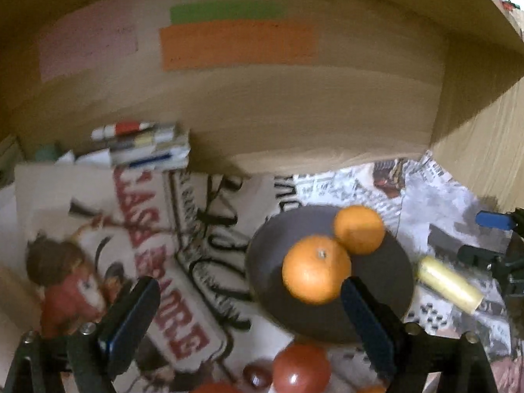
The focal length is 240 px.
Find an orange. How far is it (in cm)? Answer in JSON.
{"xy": [316, 266], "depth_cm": 19.9}
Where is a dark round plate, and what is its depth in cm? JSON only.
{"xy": [385, 271], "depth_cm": 24.0}
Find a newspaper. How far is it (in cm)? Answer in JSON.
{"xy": [184, 229], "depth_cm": 25.5}
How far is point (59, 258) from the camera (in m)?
0.18
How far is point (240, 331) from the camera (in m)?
0.21
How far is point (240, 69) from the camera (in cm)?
27.1
